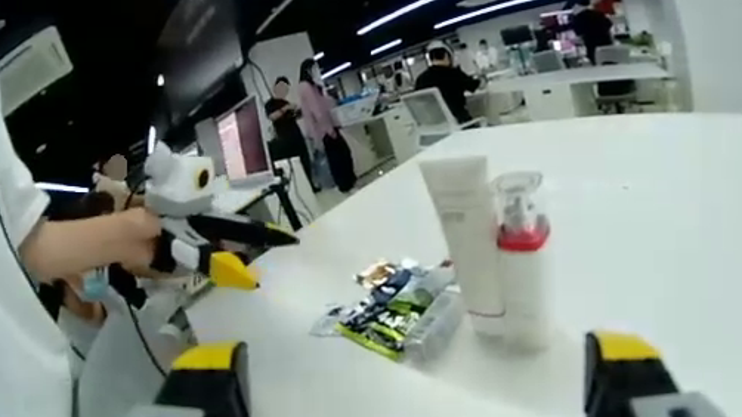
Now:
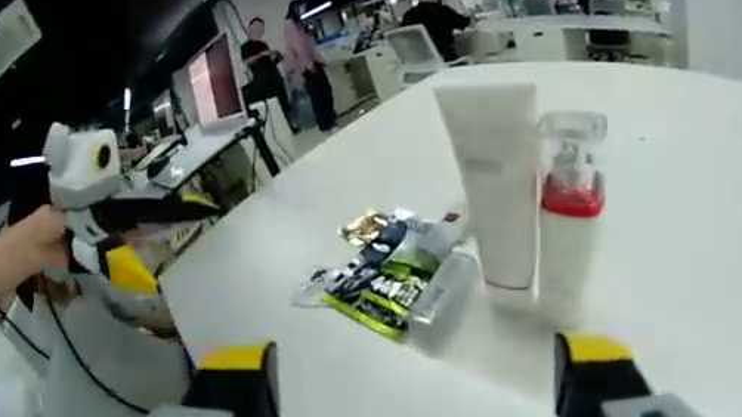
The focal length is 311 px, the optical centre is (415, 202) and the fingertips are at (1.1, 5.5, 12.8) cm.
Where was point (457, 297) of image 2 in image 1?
[447, 325]
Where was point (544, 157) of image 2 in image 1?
[496, 208]
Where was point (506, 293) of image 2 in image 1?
[485, 320]
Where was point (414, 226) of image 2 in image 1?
[417, 273]
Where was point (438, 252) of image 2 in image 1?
[434, 291]
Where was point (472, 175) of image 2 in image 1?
[448, 225]
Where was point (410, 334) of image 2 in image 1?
[406, 355]
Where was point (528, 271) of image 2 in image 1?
[500, 300]
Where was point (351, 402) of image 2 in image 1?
[355, 409]
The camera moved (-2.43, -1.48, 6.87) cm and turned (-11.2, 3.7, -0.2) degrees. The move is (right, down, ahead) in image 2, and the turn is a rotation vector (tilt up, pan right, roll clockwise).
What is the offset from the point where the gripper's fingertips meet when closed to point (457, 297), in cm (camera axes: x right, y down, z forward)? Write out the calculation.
In image 1: (447, 325)
Lens distortion: too large to triangulate
Estimated depth ≈ 26.3 cm
Right of the camera ≈ 3.7 cm
Down from the camera ≈ 8.3 cm
From the fingertips = (right, down, depth) - fingertips = (3.7, 8.3, 26.3) - (1.1, 5.5, 12.8) = (2.6, 2.8, 13.5) cm
Would the fingertips close on that exact spot? no
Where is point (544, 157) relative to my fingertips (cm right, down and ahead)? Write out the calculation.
In image 1: (496, 208)
Lens distortion: too large to triangulate
Estimated depth ≈ 16.1 cm
Right of the camera ≈ 7.2 cm
Down from the camera ≈ -2.5 cm
From the fingertips = (right, down, depth) - fingertips = (7.2, -2.5, 16.1) - (1.1, 5.5, 12.8) = (6.1, -8.0, 3.3) cm
Would the fingertips close on that exact spot? no
